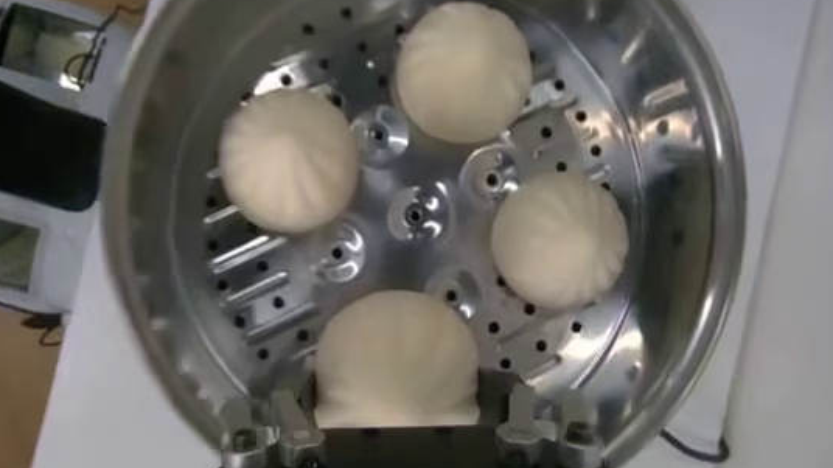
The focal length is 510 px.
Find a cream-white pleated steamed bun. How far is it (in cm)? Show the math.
Location: (289, 146)
Edge pixels: (289, 90), (289, 232)
Size in pixels = 232 − 90 = 142 px
Physical size ≈ 7.2 cm
Distance from the camera = focal length × physical size ÷ size in pixels = 510 × 7.2 ÷ 142 = 25.9 cm
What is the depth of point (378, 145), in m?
0.301
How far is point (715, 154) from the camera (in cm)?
24.7
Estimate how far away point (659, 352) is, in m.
0.260
